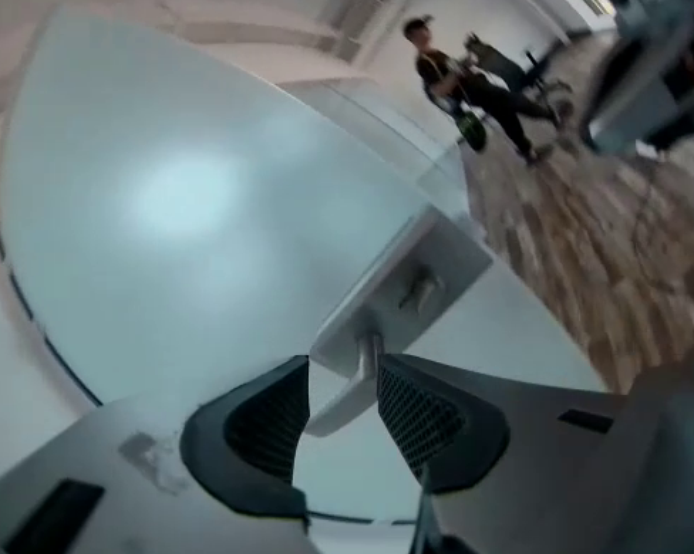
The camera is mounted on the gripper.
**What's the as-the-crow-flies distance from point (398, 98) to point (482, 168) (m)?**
2.468 metres.

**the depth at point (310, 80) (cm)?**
184.8 centimetres.

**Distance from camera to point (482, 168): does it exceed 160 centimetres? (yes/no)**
Yes.

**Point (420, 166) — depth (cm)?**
195.5 centimetres.

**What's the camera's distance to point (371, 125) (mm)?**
1892 millimetres.

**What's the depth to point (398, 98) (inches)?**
131.0 inches.

